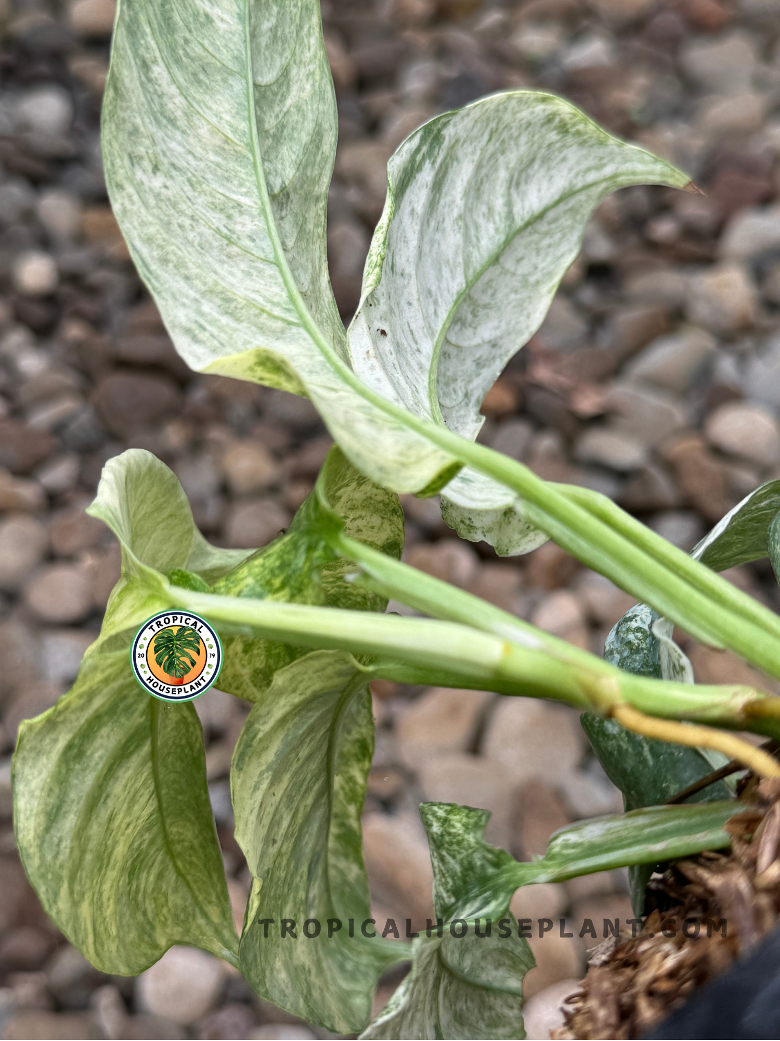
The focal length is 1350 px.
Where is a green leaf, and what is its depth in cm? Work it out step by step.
Pixel: (126, 762)
Endpoints: (117, 970), (138, 454)
Span in the image = √((138 - 117)² + (970 - 454)²) = 516 px
True span ≈ 11.4 cm
Distance from the camera = focal length · true span / span in the image = 1350 · 11.4 / 516 = 29.8 cm
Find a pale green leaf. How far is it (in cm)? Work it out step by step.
Pixel: (480, 266)
Endpoints: (446, 519), (530, 91)
Span in the image = √((530 - 446)² + (519 - 91)²) = 436 px
True span ≈ 10.9 cm
Distance from the camera = focal length · true span / span in the image = 1350 · 10.9 / 436 = 33.8 cm
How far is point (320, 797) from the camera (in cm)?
31.8
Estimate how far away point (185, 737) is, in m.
0.307
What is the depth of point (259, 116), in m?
0.313
